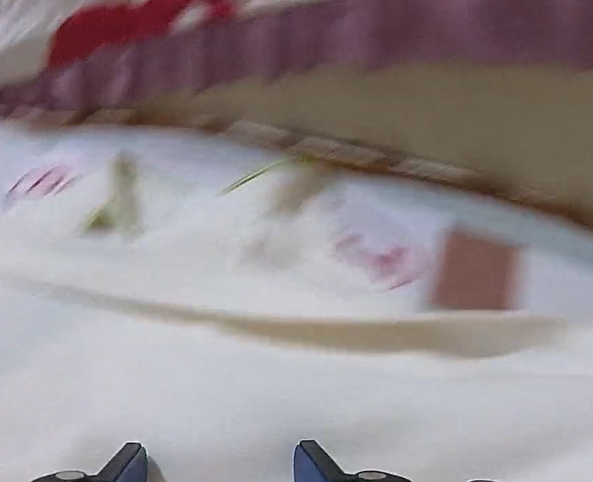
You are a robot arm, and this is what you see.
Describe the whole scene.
The view is blurry and shows a pale, creased surface with pink and green printed patterns and a brown patch towards the right. Behind it are a tan area, a band of purple material and something red at the top left. The two dark tips of the gripper show at the bottom edge.

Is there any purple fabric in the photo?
Yes, a strip of purple fabric runs across the top.

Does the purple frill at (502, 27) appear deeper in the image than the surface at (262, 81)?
No

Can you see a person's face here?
No, there is no face in view.

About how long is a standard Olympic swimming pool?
50 metres

